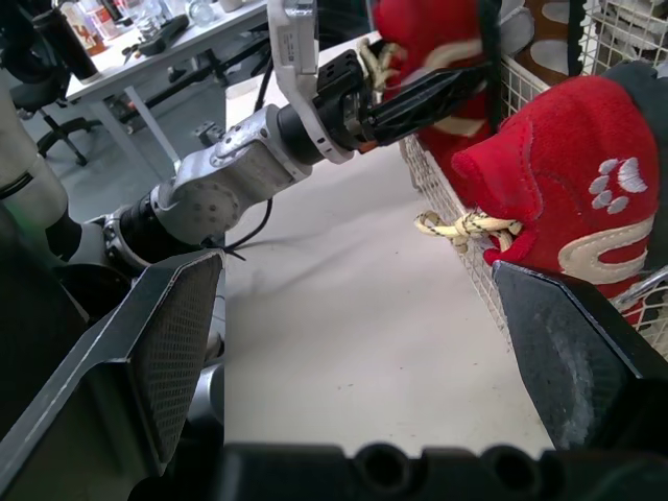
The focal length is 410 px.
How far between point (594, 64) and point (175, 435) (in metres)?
0.325

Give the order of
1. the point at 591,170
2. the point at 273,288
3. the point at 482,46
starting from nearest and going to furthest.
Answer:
the point at 591,170, the point at 482,46, the point at 273,288

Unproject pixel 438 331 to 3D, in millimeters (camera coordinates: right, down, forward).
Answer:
(76, 59, 290)

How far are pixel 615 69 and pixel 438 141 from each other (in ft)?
0.437

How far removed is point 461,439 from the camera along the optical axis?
0.240 m

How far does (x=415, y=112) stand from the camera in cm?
24.3

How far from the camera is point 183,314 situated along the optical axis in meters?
0.078

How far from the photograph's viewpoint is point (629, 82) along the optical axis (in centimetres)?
13.4

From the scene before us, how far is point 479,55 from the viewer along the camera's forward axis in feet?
0.788

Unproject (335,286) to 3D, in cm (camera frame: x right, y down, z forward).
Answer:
(0.2, 3.2, 35.0)

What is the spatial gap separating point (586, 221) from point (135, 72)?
1175 mm

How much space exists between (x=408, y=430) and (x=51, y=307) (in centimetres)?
24.0

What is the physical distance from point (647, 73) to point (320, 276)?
270 mm

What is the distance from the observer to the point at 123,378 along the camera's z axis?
60 mm

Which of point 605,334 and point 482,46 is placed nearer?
point 605,334

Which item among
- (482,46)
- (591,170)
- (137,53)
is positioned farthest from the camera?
(137,53)

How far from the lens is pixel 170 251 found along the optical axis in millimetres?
341

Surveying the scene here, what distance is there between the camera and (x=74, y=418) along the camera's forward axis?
0.181 feet

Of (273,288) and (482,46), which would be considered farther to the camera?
(273,288)

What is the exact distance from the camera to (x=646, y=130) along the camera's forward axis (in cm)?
12.4

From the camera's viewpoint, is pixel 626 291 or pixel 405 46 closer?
pixel 626 291

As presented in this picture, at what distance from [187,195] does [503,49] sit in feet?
0.802

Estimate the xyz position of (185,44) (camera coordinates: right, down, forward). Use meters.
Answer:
(-0.379, -0.526, 1.041)
